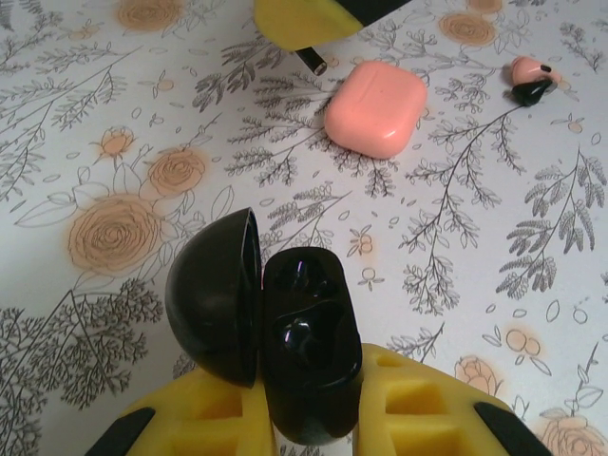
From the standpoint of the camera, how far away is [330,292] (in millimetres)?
87

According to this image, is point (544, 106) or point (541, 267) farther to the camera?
point (544, 106)

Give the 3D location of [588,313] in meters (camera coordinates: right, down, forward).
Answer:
(0.119, 0.036, 0.155)

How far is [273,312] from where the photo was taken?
0.079 m

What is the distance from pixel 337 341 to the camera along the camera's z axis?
0.073 meters

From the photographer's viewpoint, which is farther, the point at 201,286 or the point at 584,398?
the point at 584,398

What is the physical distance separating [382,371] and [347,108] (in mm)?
139

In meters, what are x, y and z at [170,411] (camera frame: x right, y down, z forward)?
(-0.023, 0.031, 0.063)

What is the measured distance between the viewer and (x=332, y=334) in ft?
0.252

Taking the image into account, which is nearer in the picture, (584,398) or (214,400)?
(214,400)

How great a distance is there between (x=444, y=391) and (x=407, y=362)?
12 mm

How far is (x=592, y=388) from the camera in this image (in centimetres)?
14.0

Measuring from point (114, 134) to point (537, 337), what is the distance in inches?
8.68

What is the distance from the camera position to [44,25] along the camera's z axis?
0.777 ft

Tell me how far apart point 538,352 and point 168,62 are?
0.804 feet

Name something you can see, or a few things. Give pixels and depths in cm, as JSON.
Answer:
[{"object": "open black case", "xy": [304, 324], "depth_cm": 7.8}]

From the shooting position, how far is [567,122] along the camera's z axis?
0.214m

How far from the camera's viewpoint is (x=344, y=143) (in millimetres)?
185
